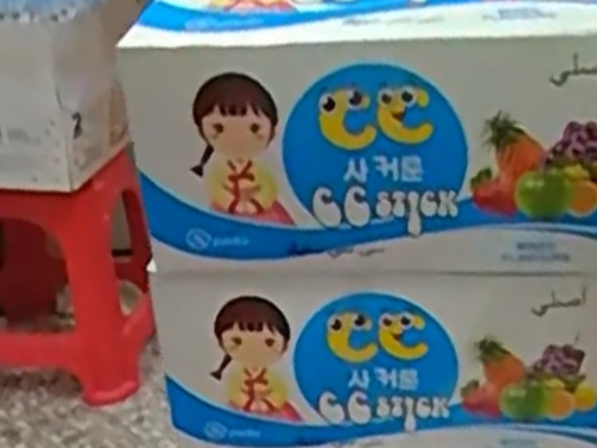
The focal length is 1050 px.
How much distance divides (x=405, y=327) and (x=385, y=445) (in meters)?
0.045

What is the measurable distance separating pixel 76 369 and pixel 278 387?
1.771 m

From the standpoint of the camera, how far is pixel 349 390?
1.085 ft

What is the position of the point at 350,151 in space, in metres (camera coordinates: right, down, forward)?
(0.015, -0.020, 0.295)

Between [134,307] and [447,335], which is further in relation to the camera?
[134,307]

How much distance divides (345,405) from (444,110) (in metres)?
0.104

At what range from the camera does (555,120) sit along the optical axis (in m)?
0.281

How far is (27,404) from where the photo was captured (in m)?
2.018

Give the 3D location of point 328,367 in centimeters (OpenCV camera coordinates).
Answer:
(0.9, 4.5, 32.9)

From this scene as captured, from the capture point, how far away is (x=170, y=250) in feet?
1.044

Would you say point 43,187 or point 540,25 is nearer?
point 540,25

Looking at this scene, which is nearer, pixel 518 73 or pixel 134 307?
pixel 518 73

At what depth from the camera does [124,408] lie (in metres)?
1.984

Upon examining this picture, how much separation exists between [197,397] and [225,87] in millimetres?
105

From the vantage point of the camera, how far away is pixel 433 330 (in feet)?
1.038

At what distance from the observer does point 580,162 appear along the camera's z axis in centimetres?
28.6

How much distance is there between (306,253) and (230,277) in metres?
0.025

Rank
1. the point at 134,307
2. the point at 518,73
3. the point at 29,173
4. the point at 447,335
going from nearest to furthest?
the point at 518,73 < the point at 447,335 < the point at 29,173 < the point at 134,307

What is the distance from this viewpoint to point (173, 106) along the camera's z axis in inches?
11.85

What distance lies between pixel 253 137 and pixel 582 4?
0.099 meters

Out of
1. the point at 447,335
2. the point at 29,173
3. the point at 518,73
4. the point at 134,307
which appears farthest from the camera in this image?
the point at 134,307

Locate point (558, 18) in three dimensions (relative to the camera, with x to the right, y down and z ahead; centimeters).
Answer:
(7.0, -5.6, 28.3)

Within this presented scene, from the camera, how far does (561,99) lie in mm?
280
